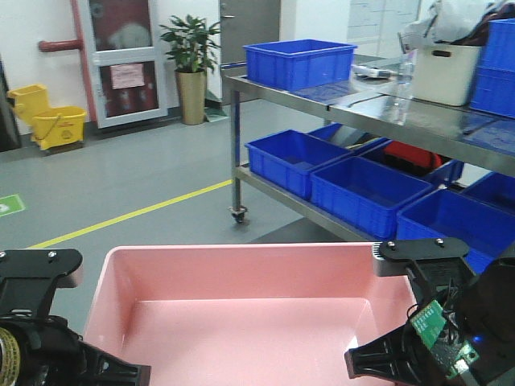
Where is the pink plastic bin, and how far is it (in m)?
(214, 314), 0.487 m
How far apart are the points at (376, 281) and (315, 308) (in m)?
0.083
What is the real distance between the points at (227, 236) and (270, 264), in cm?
186.5
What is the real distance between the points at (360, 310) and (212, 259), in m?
0.201
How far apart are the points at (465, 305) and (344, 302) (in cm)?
25.9
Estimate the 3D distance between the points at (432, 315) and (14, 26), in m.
3.792
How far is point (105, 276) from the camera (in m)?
0.411
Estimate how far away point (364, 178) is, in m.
1.939
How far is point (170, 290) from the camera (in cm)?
48.5
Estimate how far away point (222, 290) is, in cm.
49.1
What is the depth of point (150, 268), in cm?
45.6
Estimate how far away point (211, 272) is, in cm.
46.6
